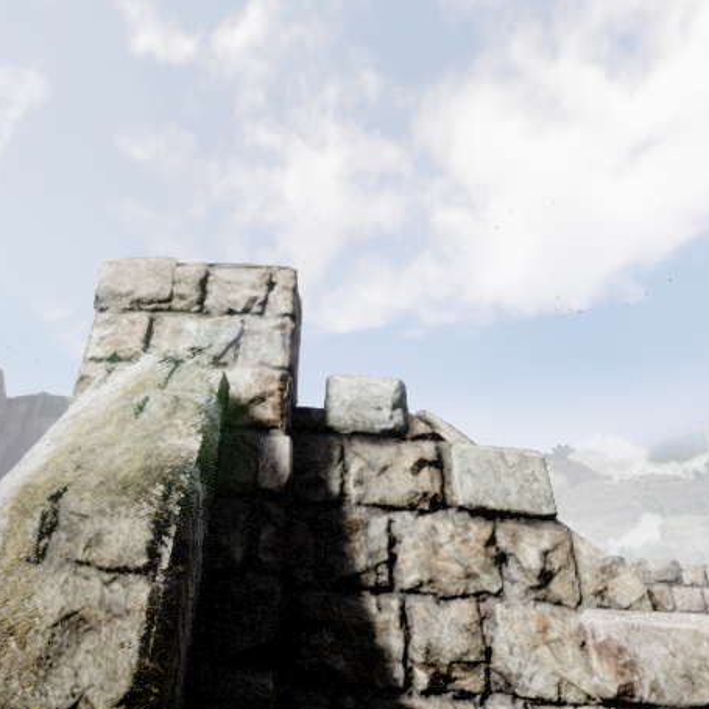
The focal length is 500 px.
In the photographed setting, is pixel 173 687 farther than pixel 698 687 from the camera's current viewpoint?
No

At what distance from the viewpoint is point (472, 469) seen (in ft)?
9.85

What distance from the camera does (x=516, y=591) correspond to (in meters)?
2.83

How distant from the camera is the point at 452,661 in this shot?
267 cm

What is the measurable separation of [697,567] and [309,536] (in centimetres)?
1224

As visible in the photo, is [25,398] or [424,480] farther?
[25,398]

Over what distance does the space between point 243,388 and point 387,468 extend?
3.15ft

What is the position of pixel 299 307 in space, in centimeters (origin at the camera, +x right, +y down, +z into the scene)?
(-47, -39, 412)

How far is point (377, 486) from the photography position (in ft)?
9.75

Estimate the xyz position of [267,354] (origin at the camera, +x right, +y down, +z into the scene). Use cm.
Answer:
(-54, 0, 298)

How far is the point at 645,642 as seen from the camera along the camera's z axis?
2.74 meters

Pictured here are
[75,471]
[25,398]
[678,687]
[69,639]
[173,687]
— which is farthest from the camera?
[25,398]

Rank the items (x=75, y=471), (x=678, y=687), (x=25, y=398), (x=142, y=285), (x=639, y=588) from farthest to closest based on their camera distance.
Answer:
(x=25, y=398)
(x=142, y=285)
(x=639, y=588)
(x=678, y=687)
(x=75, y=471)

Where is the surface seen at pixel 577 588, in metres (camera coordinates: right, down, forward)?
(1.16, 1.22, 2.86)

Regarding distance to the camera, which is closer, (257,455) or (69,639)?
(69,639)

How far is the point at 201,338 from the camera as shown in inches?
119

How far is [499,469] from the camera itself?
3.02 metres

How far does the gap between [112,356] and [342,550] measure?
176 cm

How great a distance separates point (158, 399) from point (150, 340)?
726mm

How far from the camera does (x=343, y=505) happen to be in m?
2.92

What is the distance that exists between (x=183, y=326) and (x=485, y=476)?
2.01m

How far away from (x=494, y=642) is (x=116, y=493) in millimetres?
2050

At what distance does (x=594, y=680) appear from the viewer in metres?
2.70
